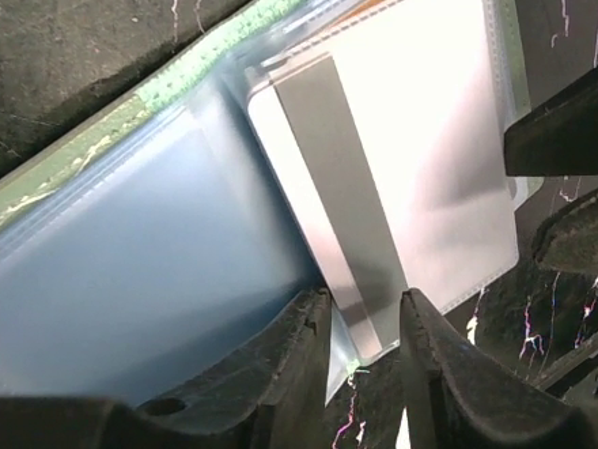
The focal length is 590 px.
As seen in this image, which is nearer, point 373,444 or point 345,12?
point 345,12

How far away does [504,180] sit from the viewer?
0.541 ft

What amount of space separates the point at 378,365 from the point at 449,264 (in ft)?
0.136

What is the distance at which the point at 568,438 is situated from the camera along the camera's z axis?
0.036m

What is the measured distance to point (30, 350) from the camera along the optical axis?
10.5cm

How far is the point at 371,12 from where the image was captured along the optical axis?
121 millimetres

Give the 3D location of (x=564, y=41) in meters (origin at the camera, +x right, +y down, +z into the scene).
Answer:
(0.089, -0.061, 0.187)

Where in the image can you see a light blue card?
(118, 249)

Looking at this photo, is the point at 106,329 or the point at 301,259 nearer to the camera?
the point at 106,329

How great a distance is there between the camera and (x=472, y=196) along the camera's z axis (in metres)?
0.158

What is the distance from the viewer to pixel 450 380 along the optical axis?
0.083 m

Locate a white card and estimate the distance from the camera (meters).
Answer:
(417,129), 0.137 meters

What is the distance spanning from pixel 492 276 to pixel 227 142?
0.338ft

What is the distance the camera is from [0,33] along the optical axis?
93mm

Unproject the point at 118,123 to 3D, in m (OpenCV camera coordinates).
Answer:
(-0.030, -0.017, 0.105)

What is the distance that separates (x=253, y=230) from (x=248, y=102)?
1.04 inches

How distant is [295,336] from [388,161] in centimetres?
5.0

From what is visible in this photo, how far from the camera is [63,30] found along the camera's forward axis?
9.8cm
